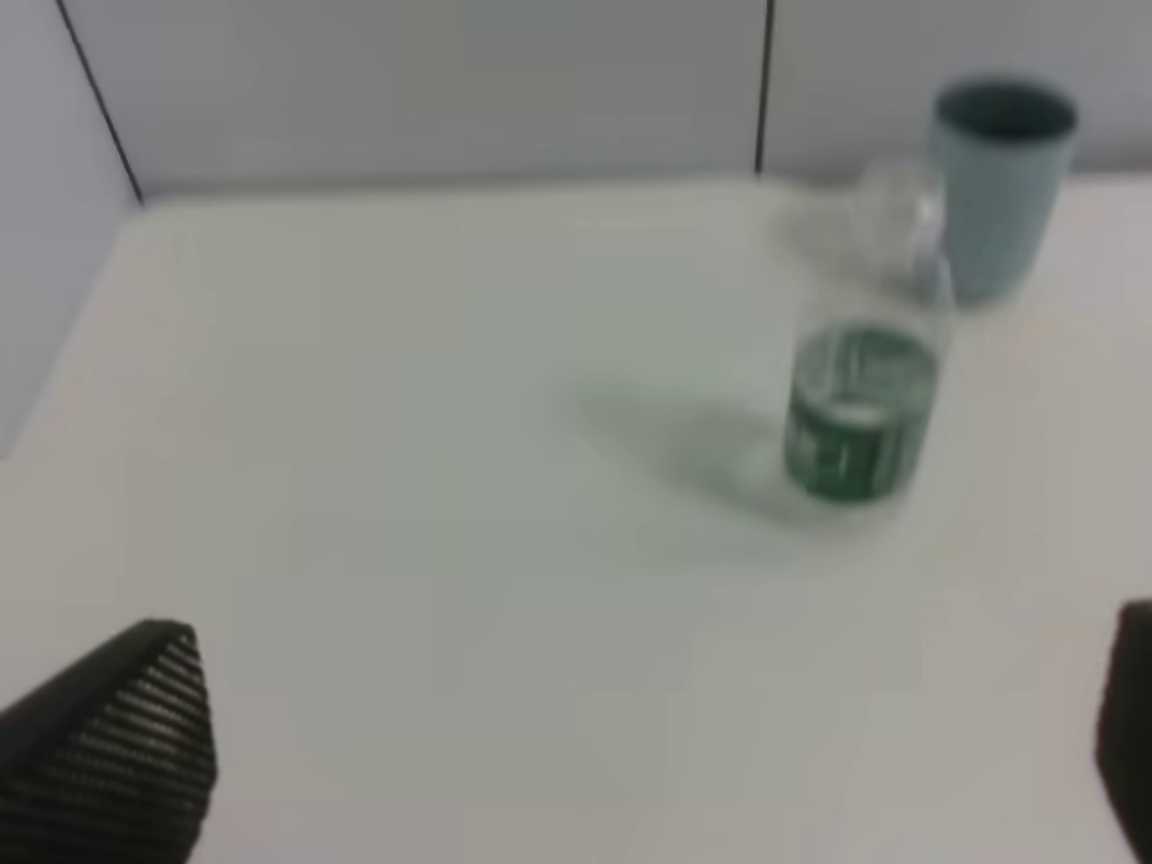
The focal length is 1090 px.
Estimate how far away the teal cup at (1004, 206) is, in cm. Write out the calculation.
True size ≈ 11.3 cm
Edge pixels: (1004, 76), (1004, 292)
Size in the image = 292 - 76 = 216 px
Distance = focal length * true size / size in the image = 1090 * 11.3 / 216 = 57.0 cm
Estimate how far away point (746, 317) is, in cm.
56.1
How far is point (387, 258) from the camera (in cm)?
63.1
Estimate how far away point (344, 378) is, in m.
0.543
